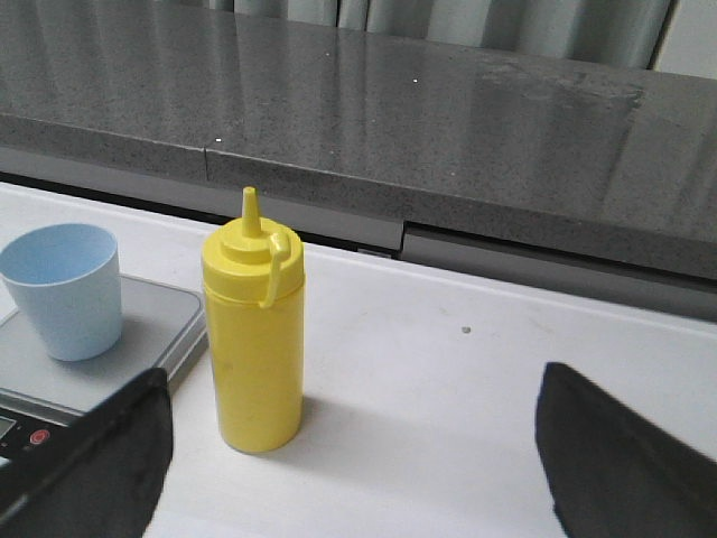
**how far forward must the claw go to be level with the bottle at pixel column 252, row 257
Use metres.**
0.193 m along the approach axis.

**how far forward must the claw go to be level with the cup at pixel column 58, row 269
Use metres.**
0.283 m along the approach axis.

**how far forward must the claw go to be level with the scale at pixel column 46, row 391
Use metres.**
0.232 m along the approach axis.

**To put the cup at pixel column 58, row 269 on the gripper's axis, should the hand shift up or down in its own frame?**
Move down.

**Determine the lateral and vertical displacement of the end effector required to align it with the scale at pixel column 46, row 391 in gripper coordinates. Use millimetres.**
It's 221 mm left and 155 mm down.

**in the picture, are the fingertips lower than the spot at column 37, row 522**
No.

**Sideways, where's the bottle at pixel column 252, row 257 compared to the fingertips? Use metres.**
Approximately 0.062 m left.

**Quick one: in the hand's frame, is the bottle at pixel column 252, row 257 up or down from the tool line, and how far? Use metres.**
It's 0.039 m down in the gripper's frame.

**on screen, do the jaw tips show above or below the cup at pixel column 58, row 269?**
In the image, the jaw tips are below the cup at pixel column 58, row 269.

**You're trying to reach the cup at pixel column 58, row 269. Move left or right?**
Going by the photo, left.

